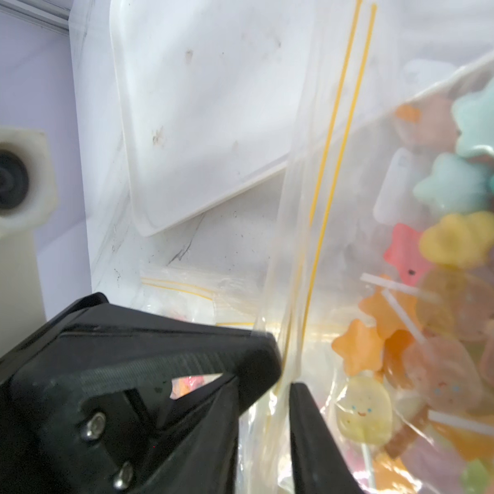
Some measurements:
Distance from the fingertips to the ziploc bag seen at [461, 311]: 0.073m.
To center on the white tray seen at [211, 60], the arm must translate left.
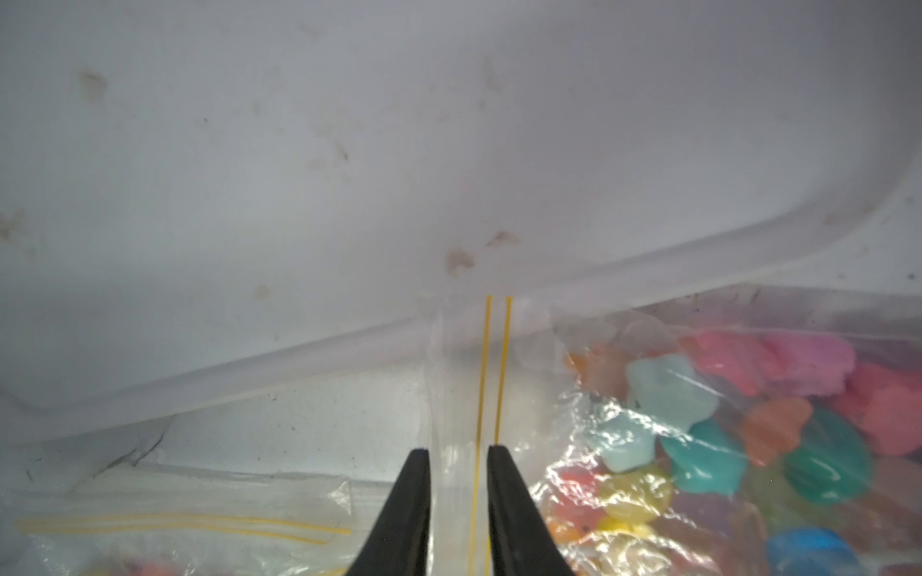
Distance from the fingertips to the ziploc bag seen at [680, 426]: 0.075m.
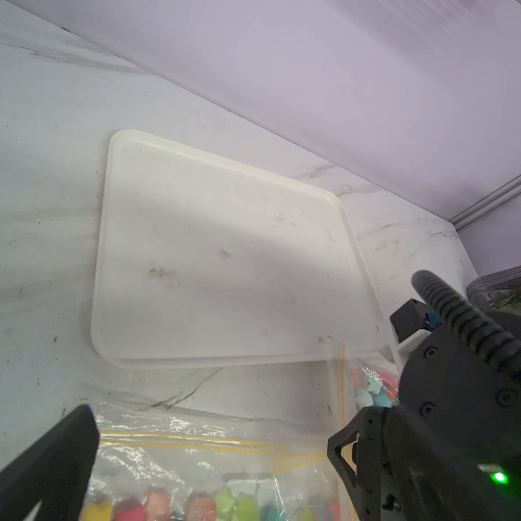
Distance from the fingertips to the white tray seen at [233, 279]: 0.243m.
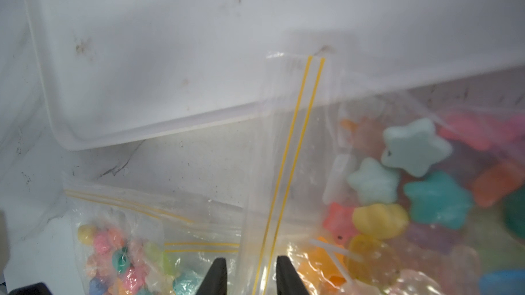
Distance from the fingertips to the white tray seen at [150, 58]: 0.159m.
